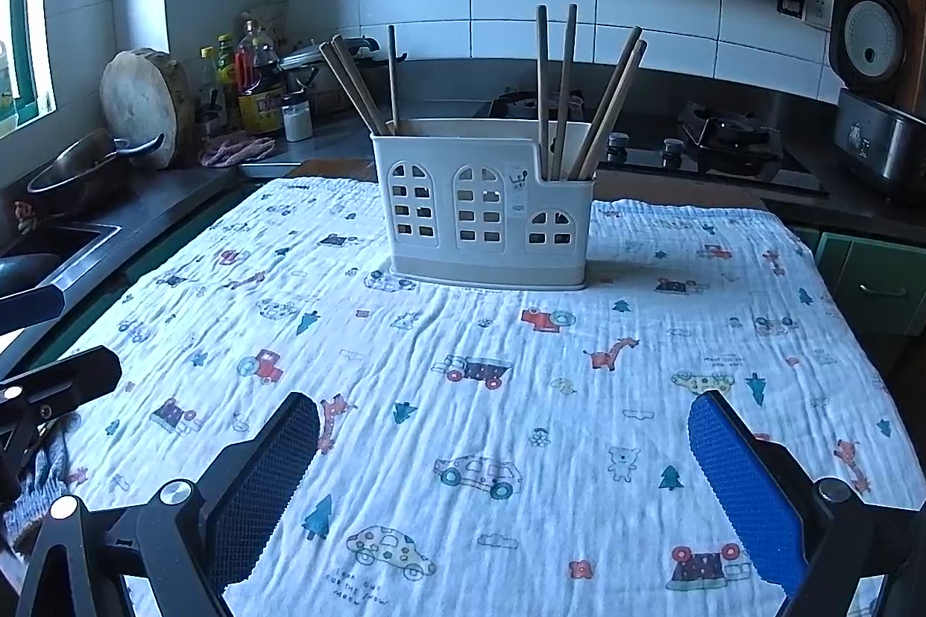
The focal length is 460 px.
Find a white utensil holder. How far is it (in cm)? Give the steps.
Location: (466, 200)
Edges: (382, 199), (590, 207)
Size in the image = √((590 − 382)² + (207 − 199)²) = 208 px
Actual size ≈ 18.6 cm
Distance from the camera = focal length × actual size ÷ size in the image = 460 × 18.6 ÷ 208 = 41.1 cm
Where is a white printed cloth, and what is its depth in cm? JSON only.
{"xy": [503, 539], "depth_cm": 22.1}
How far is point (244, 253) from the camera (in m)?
0.491
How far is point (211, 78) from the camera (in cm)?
89.3
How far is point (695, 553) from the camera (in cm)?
20.4
